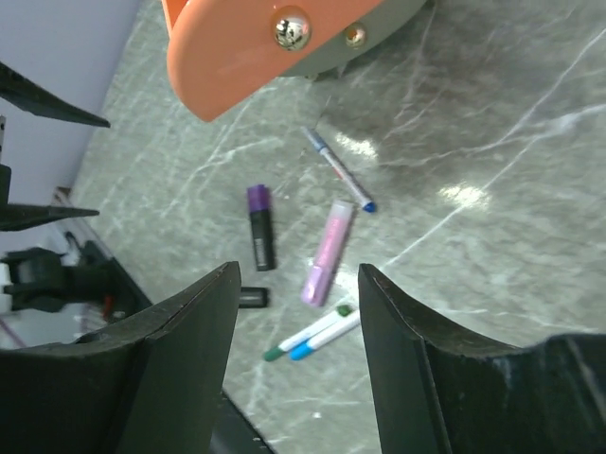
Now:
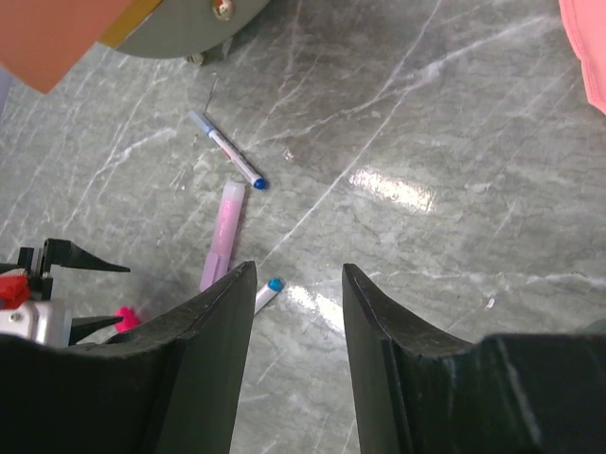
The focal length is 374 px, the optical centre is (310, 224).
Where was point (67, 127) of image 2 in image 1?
[170, 120]
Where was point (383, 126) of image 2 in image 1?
[504, 170]
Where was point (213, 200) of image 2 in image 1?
[318, 214]
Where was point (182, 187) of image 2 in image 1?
[285, 196]
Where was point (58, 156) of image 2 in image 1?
[159, 147]
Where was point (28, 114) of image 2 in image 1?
[132, 103]
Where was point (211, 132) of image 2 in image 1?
[323, 150]
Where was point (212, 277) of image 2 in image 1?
[314, 288]
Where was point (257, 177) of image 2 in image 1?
[368, 200]
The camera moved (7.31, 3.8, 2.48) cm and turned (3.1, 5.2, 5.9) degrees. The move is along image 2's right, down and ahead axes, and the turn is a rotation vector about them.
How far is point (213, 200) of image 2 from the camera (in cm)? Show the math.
In image 1: (318, 214)
Lens distortion: small
With the camera's turn undone = (318, 214) rotated by (-3.1, -5.2, -5.9) degrees = (284, 235)
Shift in x = 284 - 213 = 71 px
Pixels from centre = 284 - 310 = -26 px
Depth = (focal length * move right - pixels from centre * move ahead) / shift = (374 * 7.31 - (-26) * 2.48) / 71 = (2733.94 - (-64.48)) / 71 = 2798.42 / 71 = 39.4 cm
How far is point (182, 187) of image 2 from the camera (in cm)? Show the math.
In image 1: (285, 196)
Lens distortion: small
With the camera's turn undone = (285, 196) rotated by (-3.1, -5.2, -5.9) degrees = (249, 221)
Shift in x = 249 - 182 = 67 px
Pixels from centre = 249 - 310 = -61 px
Depth = (focal length * move right - pixels from centre * move ahead) / shift = (374 * 7.31 - (-61) * 2.48) / 67 = (2733.94 - (-151.28)) / 67 = 2885.22 / 67 = 43.1 cm
